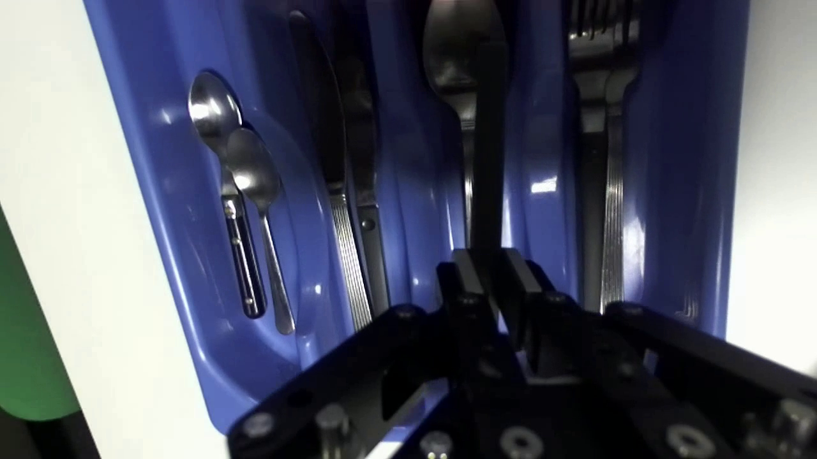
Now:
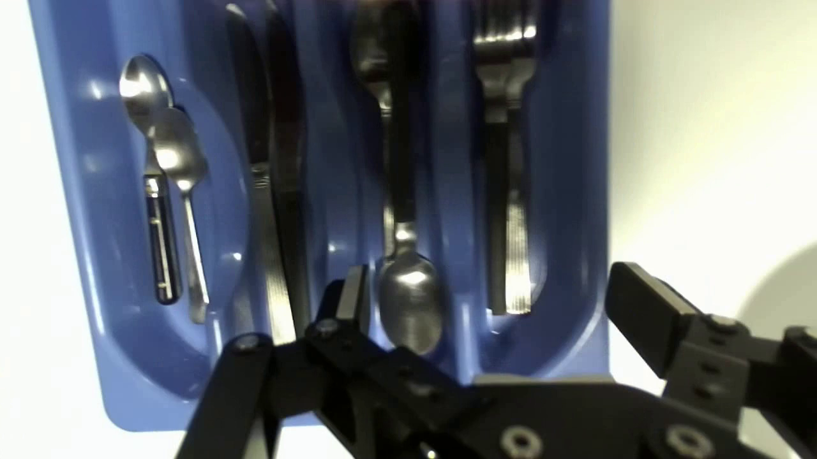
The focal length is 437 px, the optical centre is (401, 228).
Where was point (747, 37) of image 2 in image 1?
out of view
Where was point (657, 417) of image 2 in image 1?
on the gripper
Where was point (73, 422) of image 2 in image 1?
[148, 402]
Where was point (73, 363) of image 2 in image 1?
[145, 352]
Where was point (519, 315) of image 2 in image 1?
hidden
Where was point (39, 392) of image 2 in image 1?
[117, 374]
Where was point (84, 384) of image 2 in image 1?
[156, 371]
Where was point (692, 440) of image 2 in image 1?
on the gripper
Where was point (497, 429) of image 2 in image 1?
on the gripper
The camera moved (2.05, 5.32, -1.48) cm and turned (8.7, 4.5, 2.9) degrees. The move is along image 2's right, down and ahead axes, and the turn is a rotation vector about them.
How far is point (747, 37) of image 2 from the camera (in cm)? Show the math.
Same point in image 1: out of view, so can't triangulate
Estimated depth ≈ 23.6 cm
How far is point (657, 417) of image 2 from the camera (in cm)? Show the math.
Same point in image 1: it moves with the camera, so can't triangulate
Estimated depth ≈ 7.4 cm
